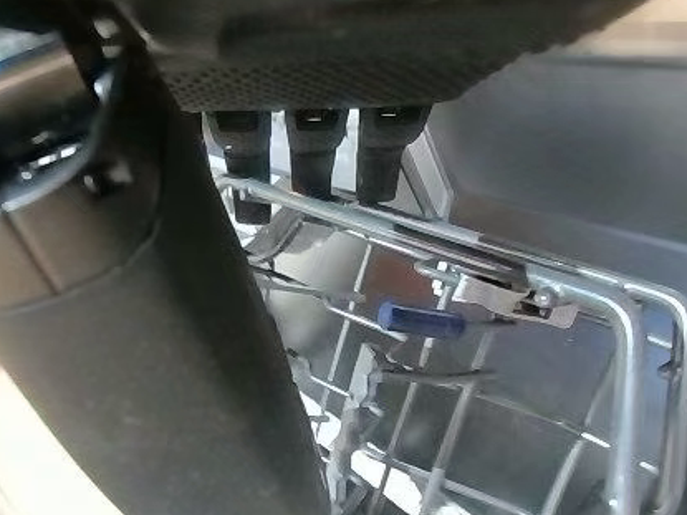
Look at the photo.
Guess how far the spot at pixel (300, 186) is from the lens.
16.2 cm
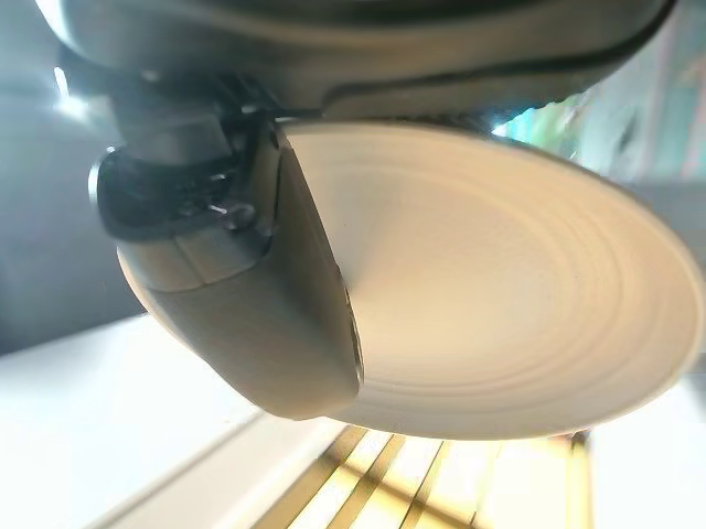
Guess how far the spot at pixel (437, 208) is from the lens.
11.2 cm
